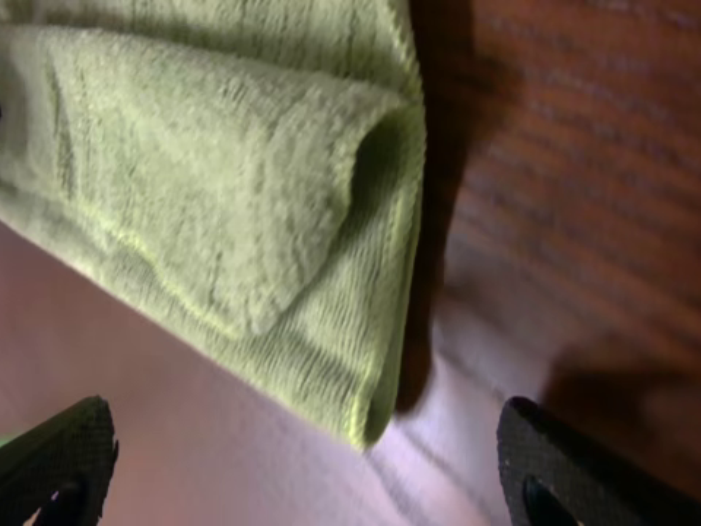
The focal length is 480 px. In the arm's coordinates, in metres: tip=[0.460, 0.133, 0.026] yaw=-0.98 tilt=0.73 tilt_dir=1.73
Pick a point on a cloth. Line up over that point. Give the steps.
Cloth: at (197, 159)
Going straight down, the gripper lands at: (367, 392)
Offset right in the picture: about -0.051 m
Offset up in the picture: about 0.056 m
Picture right, in the arm's axes = (cos(yaw), sin(yaw)) = (cos(-0.98), sin(-0.98)) = (0.557, -0.830)
Picture up, in the arm's axes = (-sin(yaw), cos(yaw)) = (0.830, 0.557)
Move = offset right * picture right + offset up * picture up = -0.051 * (0.557, -0.830) + 0.056 * (0.830, 0.557) = (0.018, 0.074) m
Target = tip + move = (0.460, 0.133) + (0.018, 0.074) = (0.478, 0.207) m
Length of the move = sqrt(0.018^2 + 0.074^2) = 0.076 m
Lined up to begin with (within 0.02 m)? 0.076 >= 0.02, so no
